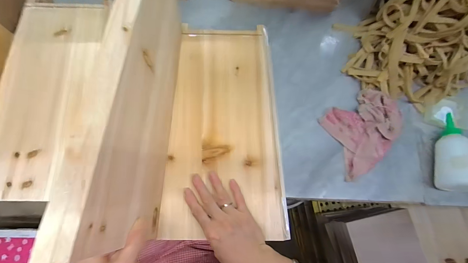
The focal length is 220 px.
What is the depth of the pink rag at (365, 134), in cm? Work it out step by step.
Edges: (332, 137), (396, 102)
Real span ≈ 14.3 cm
Apparent span = √((396 − 332)² + (137 − 102)²) = 73 px
Distance from the camera = focal length × real span / apparent span = 220 × 14.3 / 73 = 43.1 cm
